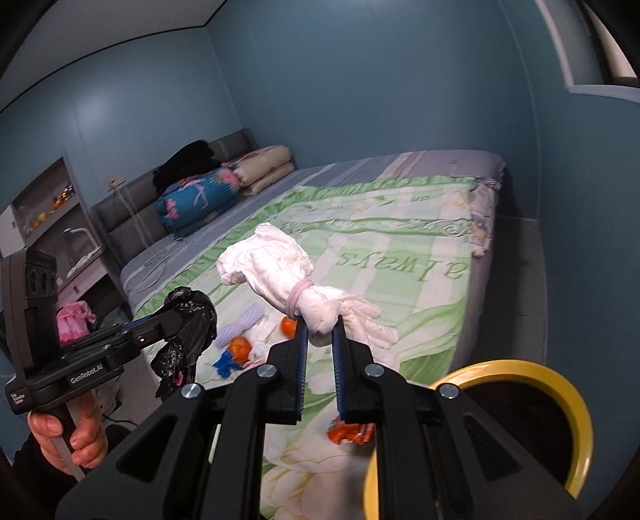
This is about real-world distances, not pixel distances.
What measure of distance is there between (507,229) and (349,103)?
143.3 centimetres

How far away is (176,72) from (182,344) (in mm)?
2878

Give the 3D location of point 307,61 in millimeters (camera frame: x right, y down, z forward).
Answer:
(-97, -1597, 1500)

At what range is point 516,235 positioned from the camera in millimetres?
1141

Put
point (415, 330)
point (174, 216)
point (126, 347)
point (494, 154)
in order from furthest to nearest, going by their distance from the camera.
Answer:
point (174, 216)
point (494, 154)
point (415, 330)
point (126, 347)

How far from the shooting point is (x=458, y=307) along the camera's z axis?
0.41 metres

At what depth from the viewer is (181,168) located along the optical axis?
1.53m

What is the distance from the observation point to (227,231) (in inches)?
51.68

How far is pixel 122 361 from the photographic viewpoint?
10.8cm

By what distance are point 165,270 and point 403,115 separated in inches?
70.17

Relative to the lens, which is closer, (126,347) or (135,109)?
(126,347)

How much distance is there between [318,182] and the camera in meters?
1.56

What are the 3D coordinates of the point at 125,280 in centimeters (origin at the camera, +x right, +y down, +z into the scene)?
(-137.2, 14.4, 133.4)

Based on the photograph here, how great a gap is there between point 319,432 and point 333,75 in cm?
203.5

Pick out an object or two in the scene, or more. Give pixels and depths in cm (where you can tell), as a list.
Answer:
- pale pink band [292,300]
- bundled white tissue wad [276,275]: 12.8 cm

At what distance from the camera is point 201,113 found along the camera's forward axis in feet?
6.66

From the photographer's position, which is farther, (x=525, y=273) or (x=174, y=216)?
(x=174, y=216)

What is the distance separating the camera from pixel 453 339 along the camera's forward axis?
367 millimetres
